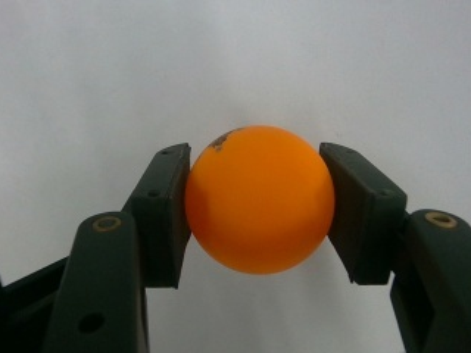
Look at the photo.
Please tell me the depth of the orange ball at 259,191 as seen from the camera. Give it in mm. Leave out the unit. 82
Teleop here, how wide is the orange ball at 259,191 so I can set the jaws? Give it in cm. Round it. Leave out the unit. 4
